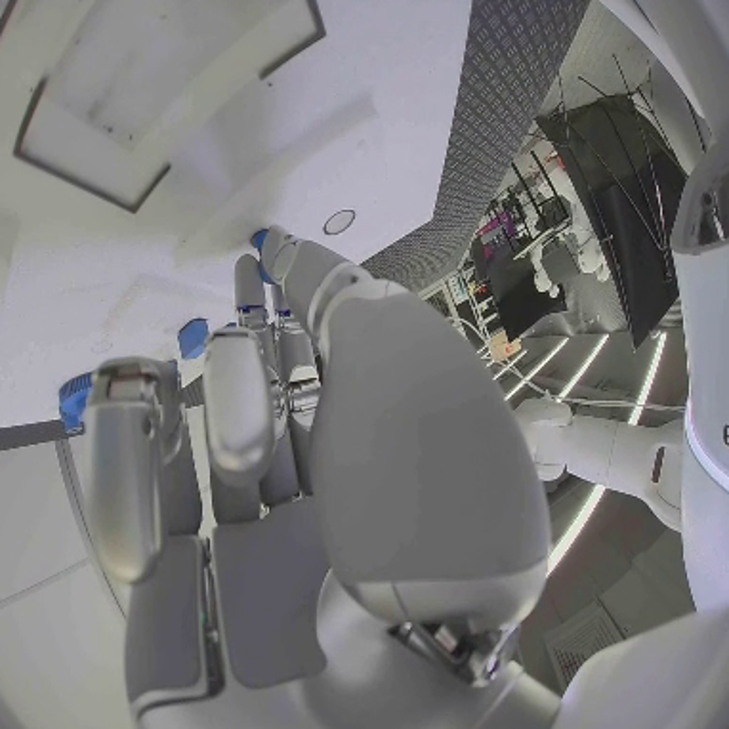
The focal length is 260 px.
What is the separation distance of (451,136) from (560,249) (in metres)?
2.675

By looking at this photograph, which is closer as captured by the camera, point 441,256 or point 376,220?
point 376,220

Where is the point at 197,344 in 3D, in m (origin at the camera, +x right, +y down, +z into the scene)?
(-0.116, -0.010, 0.155)

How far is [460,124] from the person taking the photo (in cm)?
12.9

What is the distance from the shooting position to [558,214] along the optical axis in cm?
183.5

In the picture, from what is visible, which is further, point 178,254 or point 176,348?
point 176,348

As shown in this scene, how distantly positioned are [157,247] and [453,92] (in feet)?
0.514

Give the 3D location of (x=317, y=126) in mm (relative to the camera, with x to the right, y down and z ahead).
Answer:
(-18, -75, 83)

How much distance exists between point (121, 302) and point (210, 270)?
0.178 feet

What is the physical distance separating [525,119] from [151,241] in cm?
25.3

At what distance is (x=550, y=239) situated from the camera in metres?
1.961

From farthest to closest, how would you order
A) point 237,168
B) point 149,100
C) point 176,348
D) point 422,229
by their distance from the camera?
point 422,229
point 176,348
point 237,168
point 149,100

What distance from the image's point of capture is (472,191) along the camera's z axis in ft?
0.740

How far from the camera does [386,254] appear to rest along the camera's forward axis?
27.2 centimetres

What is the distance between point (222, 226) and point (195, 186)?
27 millimetres

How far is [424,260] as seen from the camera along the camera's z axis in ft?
1.225

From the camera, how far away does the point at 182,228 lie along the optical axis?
0.287 ft

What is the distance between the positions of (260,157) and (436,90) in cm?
8.7

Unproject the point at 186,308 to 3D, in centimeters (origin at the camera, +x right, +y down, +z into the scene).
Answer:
(-11.5, -2.8, 13.9)

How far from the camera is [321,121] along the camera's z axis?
8.1cm

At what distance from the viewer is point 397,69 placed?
7.5cm

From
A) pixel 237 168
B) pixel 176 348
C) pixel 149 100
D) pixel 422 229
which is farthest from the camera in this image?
pixel 422 229

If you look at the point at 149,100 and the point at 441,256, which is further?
the point at 441,256
